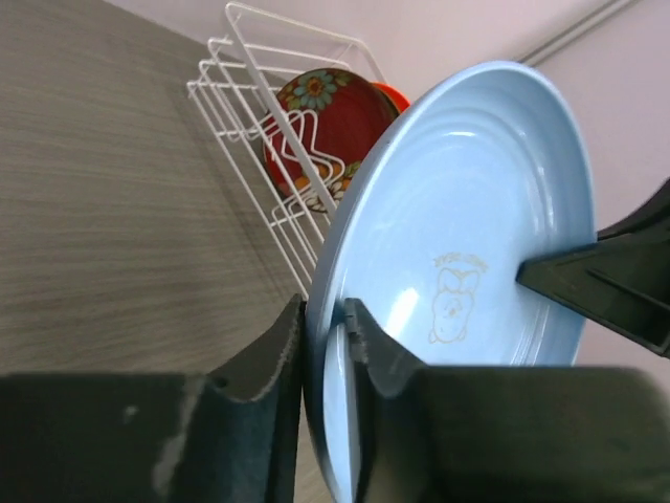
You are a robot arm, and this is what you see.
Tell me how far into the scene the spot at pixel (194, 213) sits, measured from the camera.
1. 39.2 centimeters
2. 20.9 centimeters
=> 1
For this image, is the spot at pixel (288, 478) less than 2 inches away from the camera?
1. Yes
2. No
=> 2
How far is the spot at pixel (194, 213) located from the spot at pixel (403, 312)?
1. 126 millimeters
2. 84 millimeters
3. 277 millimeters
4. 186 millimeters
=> 3
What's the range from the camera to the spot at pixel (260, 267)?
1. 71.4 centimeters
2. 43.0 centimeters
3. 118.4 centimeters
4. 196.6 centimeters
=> 2
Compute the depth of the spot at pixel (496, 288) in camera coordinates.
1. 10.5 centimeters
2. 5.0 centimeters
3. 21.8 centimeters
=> 3
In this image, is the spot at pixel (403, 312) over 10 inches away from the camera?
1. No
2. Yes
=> 1
